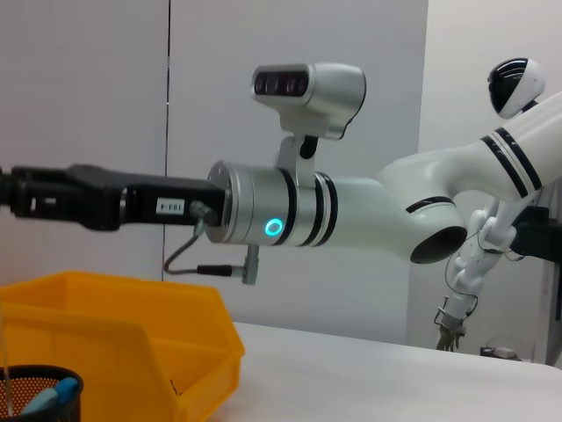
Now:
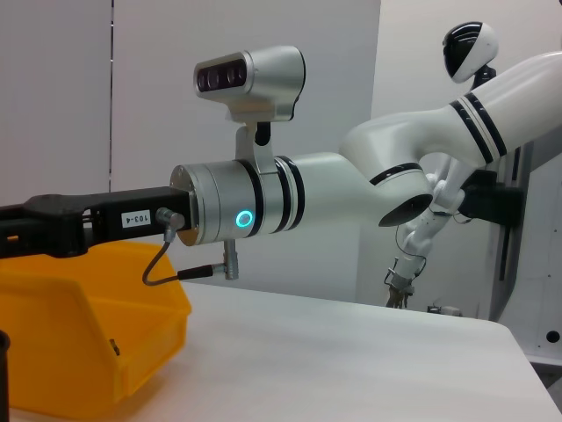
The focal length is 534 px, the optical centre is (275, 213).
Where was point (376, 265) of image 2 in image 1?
[425, 303]
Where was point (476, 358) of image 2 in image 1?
[530, 404]
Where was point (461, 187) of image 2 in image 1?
[512, 224]
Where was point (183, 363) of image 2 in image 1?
[236, 404]
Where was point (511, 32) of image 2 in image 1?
[558, 66]
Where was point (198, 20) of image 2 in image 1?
[248, 73]
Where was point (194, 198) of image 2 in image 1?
moved
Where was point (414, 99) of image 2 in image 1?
[459, 136]
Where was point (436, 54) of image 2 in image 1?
[482, 91]
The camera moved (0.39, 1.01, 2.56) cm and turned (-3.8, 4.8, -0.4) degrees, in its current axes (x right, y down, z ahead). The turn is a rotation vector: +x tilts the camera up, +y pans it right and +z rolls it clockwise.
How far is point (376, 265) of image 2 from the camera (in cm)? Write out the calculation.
Same point in image 1: (425, 303)
Lens distortion: small
Corrected for the turn = (425, 303) rotated by (3.8, -4.8, 0.4) degrees = (376, 266)
Parallax in y = 266 - 265 = 1 px, too small to triangulate
Estimated depth ≈ 246.3 cm
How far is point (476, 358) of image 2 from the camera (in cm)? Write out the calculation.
Same point in image 1: (530, 404)
Lens distortion: small
Corrected for the turn = (530, 404) rotated by (3.8, -4.8, 0.4) degrees = (471, 361)
Parallax in x = 471 - 476 = -5 px, too small to triangulate
Estimated depth ≈ 61.4 cm
